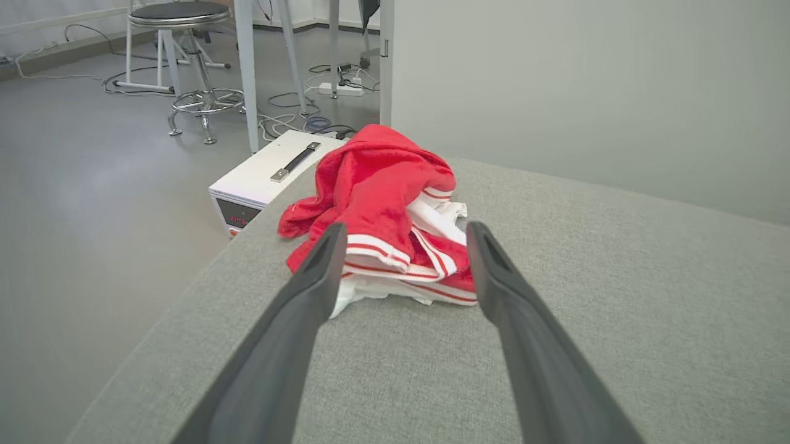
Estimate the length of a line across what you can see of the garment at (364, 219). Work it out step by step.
Actual size ≈ 20.1 cm
Endpoints: (278, 227), (466, 211)
Apparent size = √((466 − 278)² + (227 − 211)²) = 189 px
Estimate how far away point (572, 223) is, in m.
0.340
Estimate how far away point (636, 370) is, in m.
0.216
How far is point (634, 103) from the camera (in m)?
0.523
